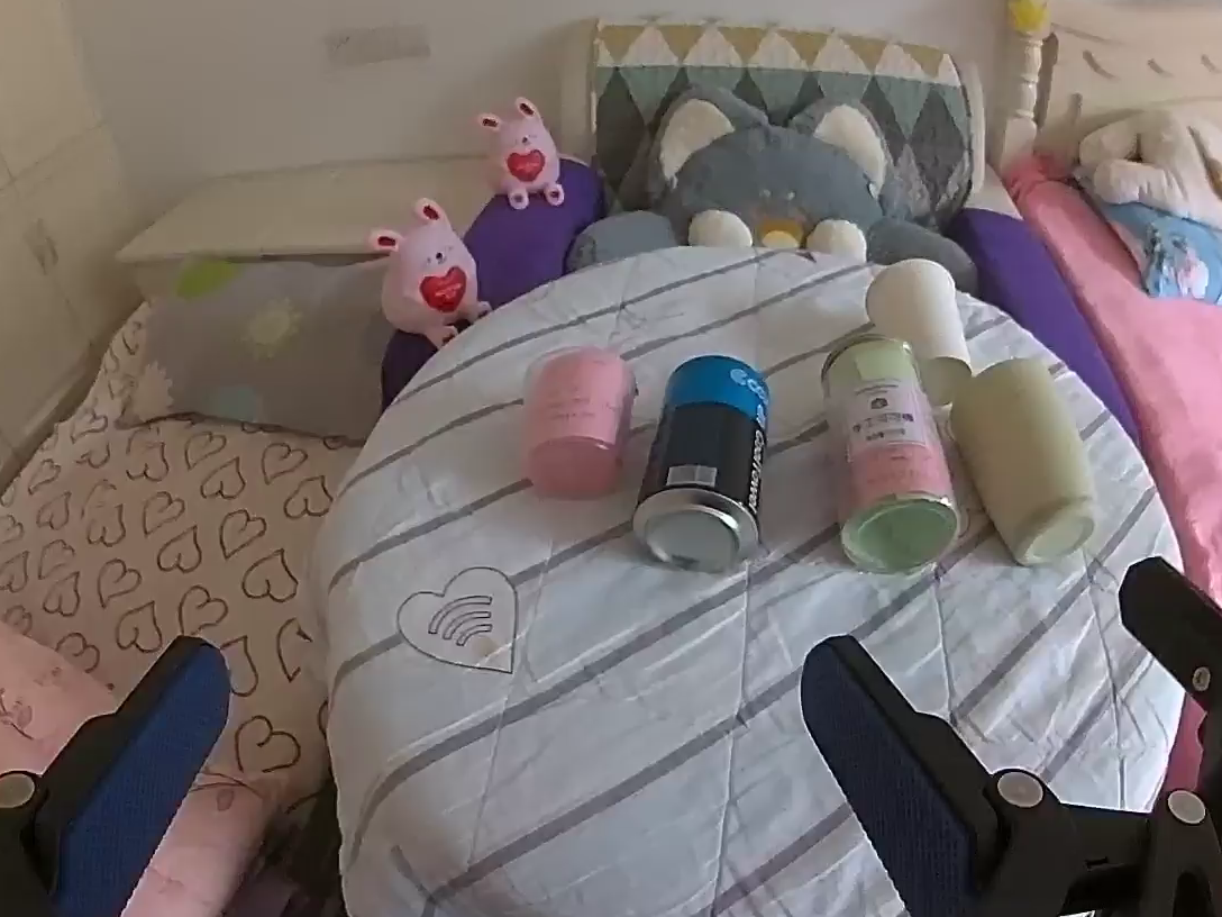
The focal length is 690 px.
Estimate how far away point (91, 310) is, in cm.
174.6
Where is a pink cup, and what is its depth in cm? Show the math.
Location: (578, 396)
Edges: (580, 347), (580, 498)
Size in pixels = 498 − 347 = 151 px
True size ≈ 8.8 cm
Distance from the camera = focal length × true size / size in pixels = 690 × 8.8 / 151 = 40.2 cm
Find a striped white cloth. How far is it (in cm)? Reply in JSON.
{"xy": [578, 771], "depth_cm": 28.7}
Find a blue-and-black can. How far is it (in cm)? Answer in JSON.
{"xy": [703, 477], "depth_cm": 32.6}
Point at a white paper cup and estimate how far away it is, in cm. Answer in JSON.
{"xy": [909, 303], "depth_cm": 41.1}
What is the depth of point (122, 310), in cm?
186.5
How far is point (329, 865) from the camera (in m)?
0.74
